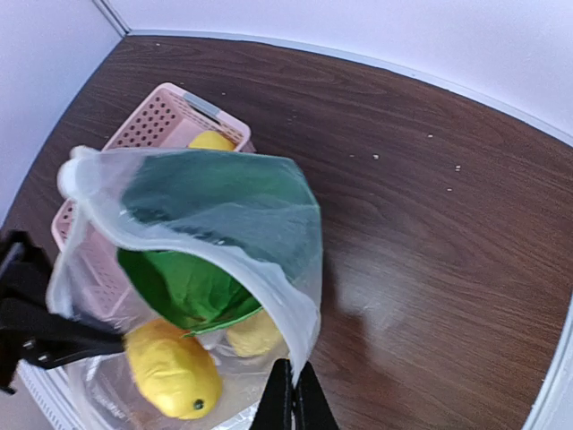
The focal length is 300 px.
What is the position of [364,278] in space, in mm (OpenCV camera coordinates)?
(85, 75, 338)

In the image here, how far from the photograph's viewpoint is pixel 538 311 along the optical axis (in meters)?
0.272

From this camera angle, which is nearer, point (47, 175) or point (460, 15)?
point (460, 15)

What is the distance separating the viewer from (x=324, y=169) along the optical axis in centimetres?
39.6

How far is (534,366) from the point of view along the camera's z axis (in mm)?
251

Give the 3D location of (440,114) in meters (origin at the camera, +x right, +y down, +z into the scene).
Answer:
(0.217, -0.143, 0.387)

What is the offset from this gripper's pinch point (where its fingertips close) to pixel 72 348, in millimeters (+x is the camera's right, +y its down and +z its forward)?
(-136, 29, 49)

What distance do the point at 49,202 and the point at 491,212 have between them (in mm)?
801

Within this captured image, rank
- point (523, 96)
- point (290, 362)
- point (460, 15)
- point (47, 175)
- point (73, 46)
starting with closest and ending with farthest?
point (290, 362)
point (460, 15)
point (523, 96)
point (47, 175)
point (73, 46)

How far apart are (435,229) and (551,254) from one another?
0.173 metres

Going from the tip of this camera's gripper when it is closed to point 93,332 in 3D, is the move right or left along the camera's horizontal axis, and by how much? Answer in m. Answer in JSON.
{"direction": "left", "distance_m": 0.114}

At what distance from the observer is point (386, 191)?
1.206 ft

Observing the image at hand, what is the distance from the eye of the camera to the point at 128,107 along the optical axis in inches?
21.38

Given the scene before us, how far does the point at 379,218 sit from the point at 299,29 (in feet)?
1.194

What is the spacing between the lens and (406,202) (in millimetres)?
357

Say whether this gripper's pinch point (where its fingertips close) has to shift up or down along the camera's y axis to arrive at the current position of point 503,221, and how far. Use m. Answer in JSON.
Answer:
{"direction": "up", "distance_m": 0.044}

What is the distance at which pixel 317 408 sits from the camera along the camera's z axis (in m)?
0.064

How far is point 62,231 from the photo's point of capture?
1.239ft

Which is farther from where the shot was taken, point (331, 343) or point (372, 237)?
point (372, 237)

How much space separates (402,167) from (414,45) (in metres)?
0.201

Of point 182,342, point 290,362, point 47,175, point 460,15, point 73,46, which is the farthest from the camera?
point 73,46

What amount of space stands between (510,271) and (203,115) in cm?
45.3

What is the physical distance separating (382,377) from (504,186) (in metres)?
0.285

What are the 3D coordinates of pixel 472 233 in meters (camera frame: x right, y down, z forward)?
(0.221, 0.025, 0.325)

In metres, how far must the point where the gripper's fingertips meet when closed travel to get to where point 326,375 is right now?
0.257

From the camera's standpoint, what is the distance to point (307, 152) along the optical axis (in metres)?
0.410

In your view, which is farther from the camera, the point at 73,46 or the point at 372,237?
the point at 73,46
